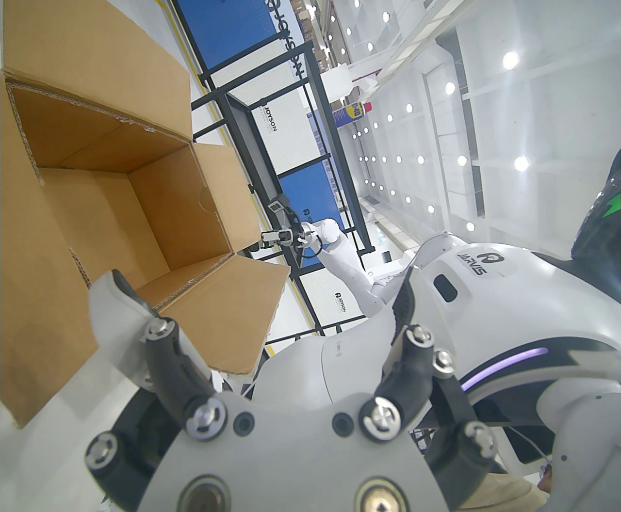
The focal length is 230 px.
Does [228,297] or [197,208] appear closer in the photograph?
[228,297]

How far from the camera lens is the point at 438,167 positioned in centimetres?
501.4

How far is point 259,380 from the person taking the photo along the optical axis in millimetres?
537

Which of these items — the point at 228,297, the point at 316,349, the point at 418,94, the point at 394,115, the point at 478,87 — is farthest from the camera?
the point at 394,115

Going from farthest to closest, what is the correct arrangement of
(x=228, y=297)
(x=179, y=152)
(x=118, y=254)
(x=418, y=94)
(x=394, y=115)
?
(x=394, y=115) → (x=418, y=94) → (x=179, y=152) → (x=118, y=254) → (x=228, y=297)

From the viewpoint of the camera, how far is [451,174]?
15.823 feet

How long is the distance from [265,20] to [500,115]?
3953 millimetres

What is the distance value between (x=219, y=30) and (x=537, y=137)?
4.714 metres

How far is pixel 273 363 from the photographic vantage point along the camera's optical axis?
562 millimetres

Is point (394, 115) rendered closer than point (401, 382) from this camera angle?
No

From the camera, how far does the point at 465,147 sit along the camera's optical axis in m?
4.346

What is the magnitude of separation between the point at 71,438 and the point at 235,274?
291 mm

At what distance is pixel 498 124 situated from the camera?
3.699 m

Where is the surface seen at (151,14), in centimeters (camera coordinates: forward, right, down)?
(194.9, -137.1, -231.5)

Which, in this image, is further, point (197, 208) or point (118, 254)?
point (197, 208)

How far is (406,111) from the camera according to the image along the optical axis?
16.920 feet

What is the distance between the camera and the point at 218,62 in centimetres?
257.8

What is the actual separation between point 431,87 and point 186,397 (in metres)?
6.200

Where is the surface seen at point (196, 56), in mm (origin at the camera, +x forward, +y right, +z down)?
(2560, -1172, -2379)

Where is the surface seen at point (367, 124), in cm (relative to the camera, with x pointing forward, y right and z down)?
(595.4, 183.8, -355.6)

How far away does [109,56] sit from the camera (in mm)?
240

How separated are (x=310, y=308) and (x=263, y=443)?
12.236ft

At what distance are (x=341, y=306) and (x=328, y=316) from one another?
0.289 metres
